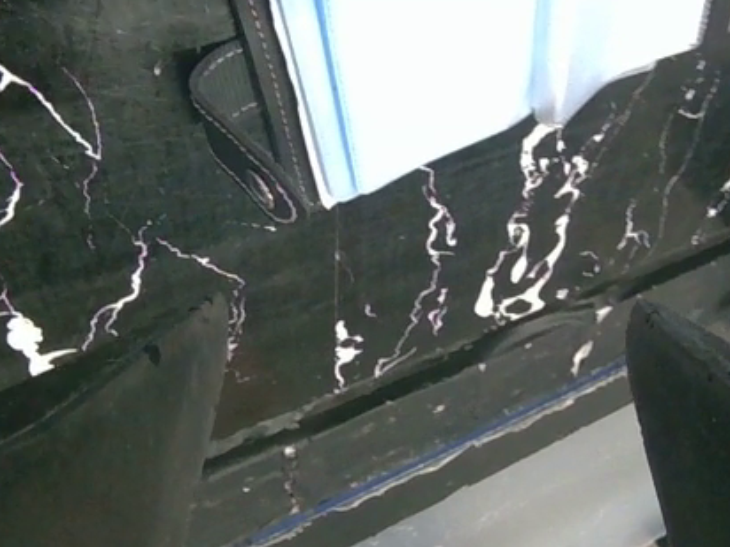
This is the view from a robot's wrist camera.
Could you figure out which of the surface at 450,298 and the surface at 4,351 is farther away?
surface at 450,298
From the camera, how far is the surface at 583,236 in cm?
32.1
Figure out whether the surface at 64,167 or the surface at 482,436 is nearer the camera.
surface at 64,167
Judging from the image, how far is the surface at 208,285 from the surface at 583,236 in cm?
16.4
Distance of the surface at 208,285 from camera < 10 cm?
No.
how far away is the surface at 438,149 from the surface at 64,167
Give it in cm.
10.2
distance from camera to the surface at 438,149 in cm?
22.7
